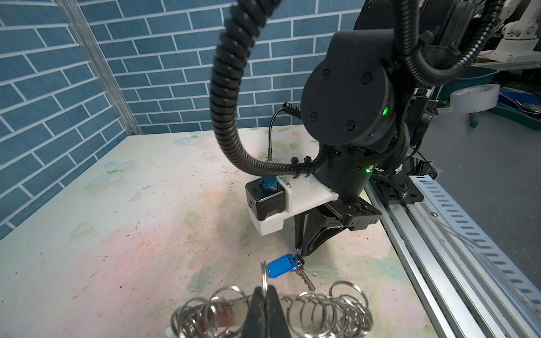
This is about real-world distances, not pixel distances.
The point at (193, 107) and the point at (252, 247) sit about 55 centimetres from each other.
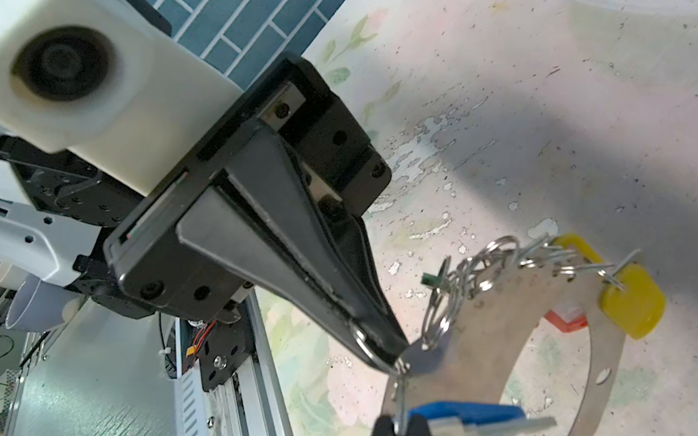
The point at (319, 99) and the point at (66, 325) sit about 84 centimetres from each other.
